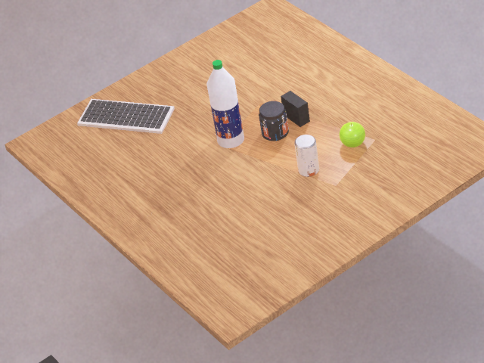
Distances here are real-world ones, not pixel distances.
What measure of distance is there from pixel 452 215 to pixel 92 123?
133.9 centimetres

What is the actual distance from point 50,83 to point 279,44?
1.413 meters

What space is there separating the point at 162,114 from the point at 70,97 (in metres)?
1.284

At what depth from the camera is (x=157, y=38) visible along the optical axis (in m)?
6.084

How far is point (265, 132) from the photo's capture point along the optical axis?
14.735 feet

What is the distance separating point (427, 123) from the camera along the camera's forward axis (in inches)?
176.28

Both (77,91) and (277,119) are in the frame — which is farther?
(77,91)

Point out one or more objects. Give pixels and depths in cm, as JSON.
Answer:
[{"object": "jar", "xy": [273, 121], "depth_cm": 445.0}, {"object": "box", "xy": [296, 108], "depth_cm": 450.2}]

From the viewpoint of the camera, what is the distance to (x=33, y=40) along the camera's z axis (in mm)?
6197

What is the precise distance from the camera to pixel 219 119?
4441 mm

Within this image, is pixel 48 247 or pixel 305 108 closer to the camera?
pixel 305 108

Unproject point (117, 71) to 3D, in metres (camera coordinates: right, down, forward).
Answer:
(-0.525, -0.464, 5.947)

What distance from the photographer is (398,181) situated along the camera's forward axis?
4.296 meters

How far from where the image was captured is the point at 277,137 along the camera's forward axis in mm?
4492

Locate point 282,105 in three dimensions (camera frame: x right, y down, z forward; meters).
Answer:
(0.128, -0.241, 4.474)

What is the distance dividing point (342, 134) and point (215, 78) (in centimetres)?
43.4

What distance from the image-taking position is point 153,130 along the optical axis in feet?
15.128

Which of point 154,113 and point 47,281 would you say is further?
point 47,281
